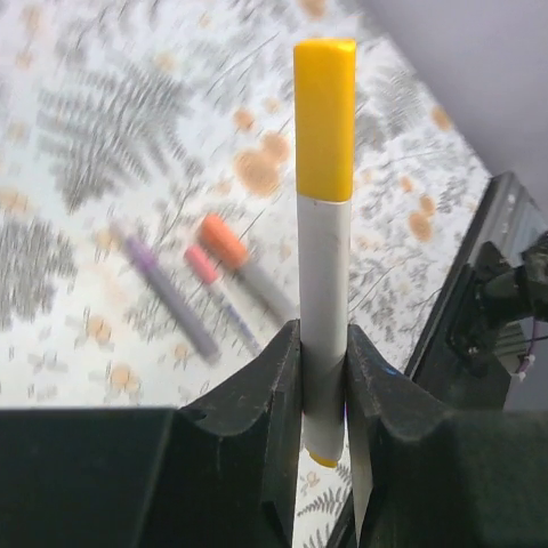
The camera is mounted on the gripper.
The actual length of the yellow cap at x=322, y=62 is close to 0.027 m.
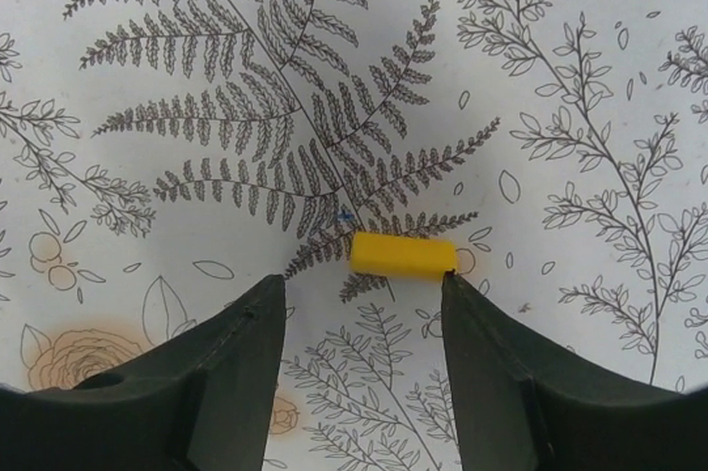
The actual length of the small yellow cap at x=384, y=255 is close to 0.032 m.
